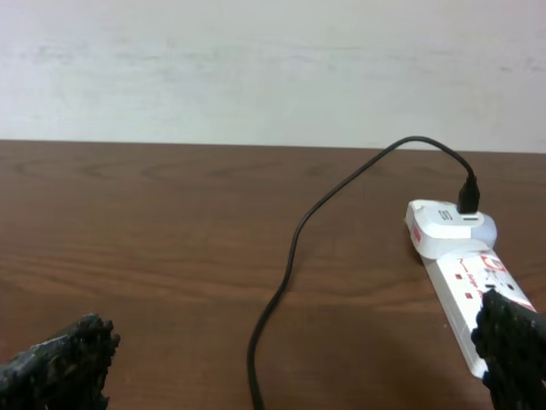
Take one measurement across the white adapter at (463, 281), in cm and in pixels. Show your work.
Actual size ≈ 6.6 cm
Edge pixels: (437, 294), (502, 264)
Size in the image = √((502 - 437)² + (294 - 264)²) = 72 px
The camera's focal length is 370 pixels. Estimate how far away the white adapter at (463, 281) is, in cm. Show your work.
Distance from the camera = focal length · actual size / size in the image = 370 · 6.6 / 72 = 33.9 cm
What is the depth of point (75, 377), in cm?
8.2
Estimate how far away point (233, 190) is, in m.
0.493
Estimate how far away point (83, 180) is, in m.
0.517
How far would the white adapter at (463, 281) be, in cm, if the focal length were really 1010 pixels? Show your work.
Distance from the camera = focal length · actual size / size in the image = 1010 · 6.6 / 72 = 92.6 cm
